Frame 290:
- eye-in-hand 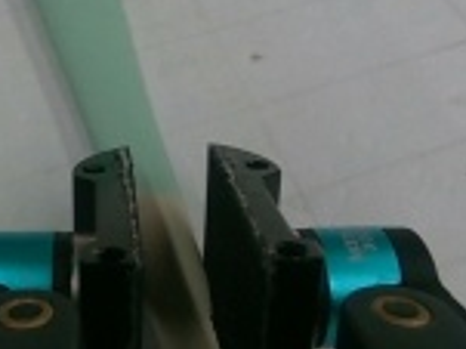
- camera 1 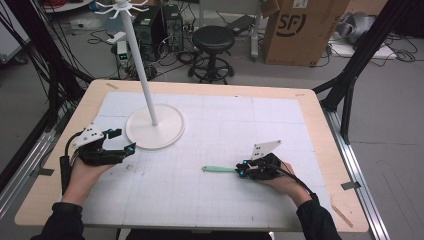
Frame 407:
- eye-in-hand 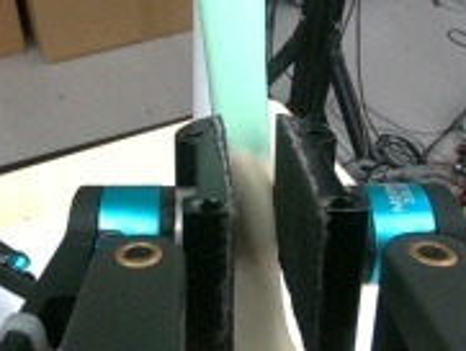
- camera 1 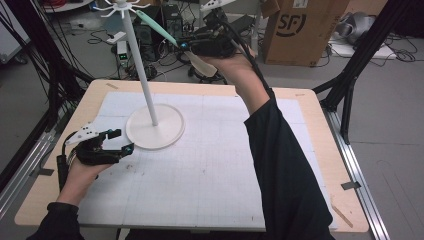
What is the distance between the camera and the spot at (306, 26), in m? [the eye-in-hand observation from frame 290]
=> I'd say 0.139 m.
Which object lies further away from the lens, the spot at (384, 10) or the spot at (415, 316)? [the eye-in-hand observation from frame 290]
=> The spot at (384, 10) is further away.
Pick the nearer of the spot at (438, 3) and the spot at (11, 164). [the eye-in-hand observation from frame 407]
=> The spot at (11, 164), by the look of it.
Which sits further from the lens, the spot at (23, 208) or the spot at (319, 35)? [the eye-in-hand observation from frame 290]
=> I think the spot at (319, 35).
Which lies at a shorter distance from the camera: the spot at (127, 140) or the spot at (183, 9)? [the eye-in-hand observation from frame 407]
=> The nearer one is the spot at (127, 140).
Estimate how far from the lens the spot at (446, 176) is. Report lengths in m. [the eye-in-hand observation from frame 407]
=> That's 1.569 m.
